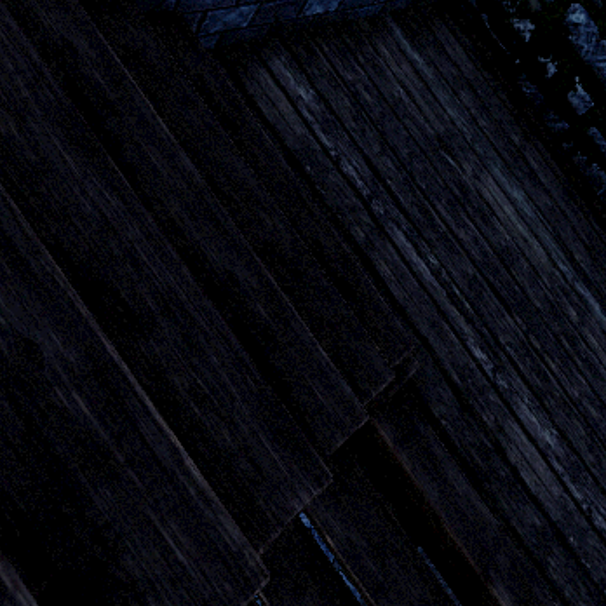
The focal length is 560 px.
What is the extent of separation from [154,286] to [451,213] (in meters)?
2.52

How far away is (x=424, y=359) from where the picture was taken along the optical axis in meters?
2.98

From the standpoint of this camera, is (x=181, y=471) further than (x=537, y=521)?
No

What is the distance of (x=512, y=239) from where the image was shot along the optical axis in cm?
372

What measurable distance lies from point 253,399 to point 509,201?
9.99 feet

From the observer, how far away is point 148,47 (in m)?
2.24

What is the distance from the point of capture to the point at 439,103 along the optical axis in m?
3.89

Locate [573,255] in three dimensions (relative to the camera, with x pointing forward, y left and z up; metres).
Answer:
(4.00, -2.05, 0.37)

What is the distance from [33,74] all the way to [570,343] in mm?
3371

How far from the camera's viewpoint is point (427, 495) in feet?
8.67

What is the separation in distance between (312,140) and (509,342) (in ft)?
5.58

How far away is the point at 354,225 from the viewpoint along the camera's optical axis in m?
3.10

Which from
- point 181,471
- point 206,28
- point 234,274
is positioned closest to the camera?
point 181,471

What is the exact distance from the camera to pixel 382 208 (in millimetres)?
3247

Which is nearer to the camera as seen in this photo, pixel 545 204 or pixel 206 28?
pixel 206 28

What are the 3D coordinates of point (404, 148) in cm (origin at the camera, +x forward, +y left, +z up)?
(353, -68, 102)

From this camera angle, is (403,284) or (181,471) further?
(403,284)

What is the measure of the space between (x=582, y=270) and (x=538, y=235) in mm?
456

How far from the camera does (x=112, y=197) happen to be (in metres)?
1.49

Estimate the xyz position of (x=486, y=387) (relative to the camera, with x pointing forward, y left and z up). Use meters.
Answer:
(3.12, -1.06, -0.47)

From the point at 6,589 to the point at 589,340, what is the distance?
3.75 m

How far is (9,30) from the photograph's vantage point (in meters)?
1.53

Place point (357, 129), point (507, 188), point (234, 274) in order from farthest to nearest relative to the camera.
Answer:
point (507, 188)
point (357, 129)
point (234, 274)
